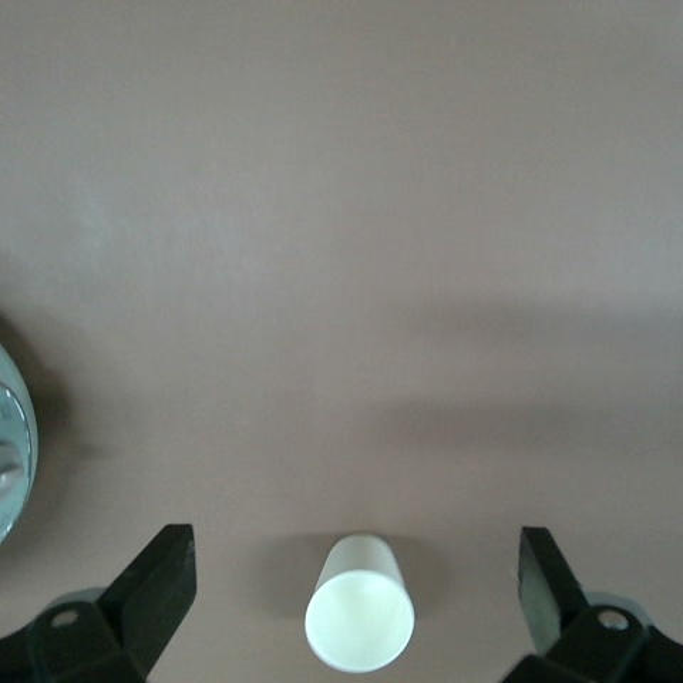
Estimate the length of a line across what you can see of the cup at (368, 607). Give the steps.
Physical size ≈ 7.3 cm
Edges: (316, 587), (412, 625)
Apparent size = √((412 - 316)² + (625 - 587)²) = 103 px
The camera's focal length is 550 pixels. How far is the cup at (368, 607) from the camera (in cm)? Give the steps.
Depth = focal length × physical size / apparent size = 550 × 7.3 / 103 = 39.0 cm
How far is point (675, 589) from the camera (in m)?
0.490
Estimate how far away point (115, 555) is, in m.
0.457
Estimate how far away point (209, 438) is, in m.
0.450
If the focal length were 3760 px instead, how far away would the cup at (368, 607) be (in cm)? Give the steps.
Depth = focal length × physical size / apparent size = 3760 × 7.3 / 103 = 266.5 cm
